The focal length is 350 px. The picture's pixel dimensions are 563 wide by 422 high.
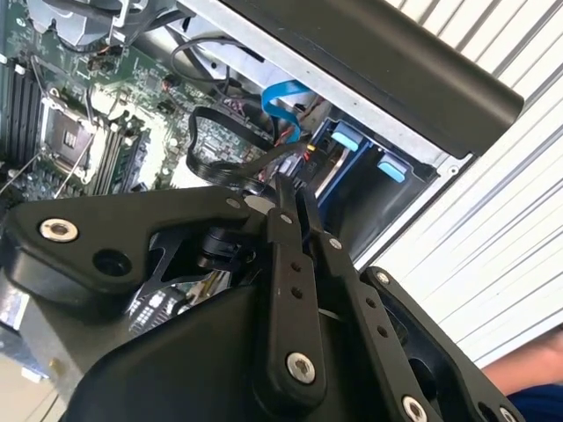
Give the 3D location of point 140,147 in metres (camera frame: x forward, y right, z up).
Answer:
(0.400, -0.161, 0.072)

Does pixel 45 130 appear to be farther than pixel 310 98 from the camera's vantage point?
Yes

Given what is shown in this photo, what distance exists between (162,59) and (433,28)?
0.257 metres

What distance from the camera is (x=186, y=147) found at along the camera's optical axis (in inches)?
15.15

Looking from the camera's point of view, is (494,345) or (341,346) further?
(494,345)

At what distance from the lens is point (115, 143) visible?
0.391 m

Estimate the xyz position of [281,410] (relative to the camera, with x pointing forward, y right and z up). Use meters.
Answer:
(0.061, 0.000, -0.035)

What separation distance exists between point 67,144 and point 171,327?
1.439 feet

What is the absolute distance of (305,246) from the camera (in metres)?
0.129

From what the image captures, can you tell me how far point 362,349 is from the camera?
3.07 inches

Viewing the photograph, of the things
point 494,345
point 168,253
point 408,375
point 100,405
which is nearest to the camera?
point 100,405

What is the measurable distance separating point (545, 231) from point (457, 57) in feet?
0.932

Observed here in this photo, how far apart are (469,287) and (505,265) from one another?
0.048 m

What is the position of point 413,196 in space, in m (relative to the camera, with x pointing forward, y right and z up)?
(0.206, 0.079, 0.008)

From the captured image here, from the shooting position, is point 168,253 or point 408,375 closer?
point 408,375

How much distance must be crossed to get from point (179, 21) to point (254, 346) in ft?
0.795

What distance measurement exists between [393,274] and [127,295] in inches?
15.79

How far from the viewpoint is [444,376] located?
0.090 metres

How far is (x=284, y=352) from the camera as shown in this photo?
0.066m

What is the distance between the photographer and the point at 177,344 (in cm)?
6.6

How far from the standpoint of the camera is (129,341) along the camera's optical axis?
2.53 inches

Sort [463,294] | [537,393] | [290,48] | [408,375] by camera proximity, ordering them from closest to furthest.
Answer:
[408,375] < [290,48] < [463,294] < [537,393]

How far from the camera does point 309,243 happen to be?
12.9cm
